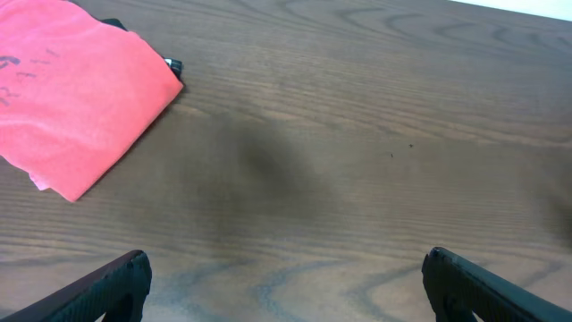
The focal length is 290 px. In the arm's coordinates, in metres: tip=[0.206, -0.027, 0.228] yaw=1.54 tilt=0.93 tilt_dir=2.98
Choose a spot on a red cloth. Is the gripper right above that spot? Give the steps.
Red cloth: pixel (90, 84)
Spot straight below the gripper: (244, 293)
Gap right in the image ≈ -0.186 m
Gap up in the image ≈ 0.200 m
Image right, in the arm's axes = (cos(yaw), sin(yaw)) = (cos(1.54), sin(1.54)) = (0.031, 1.000)
Image up, in the arm's axes = (-sin(yaw), cos(yaw)) = (-1.000, 0.031)
Move = gap right × image right + gap up × image up = -0.186 × (0.031, 1.000) + 0.200 × (-1.000, 0.031) = (-0.206, -0.180) m
Target = tip + move = (0.206, -0.027) + (-0.206, -0.180) = (0.000, -0.207) m
Distance to move = √((-0.206)² + (-0.180)²) = 0.274 m
Lined up (within 0.02 m)? 0.274 ≥ 0.02, so no
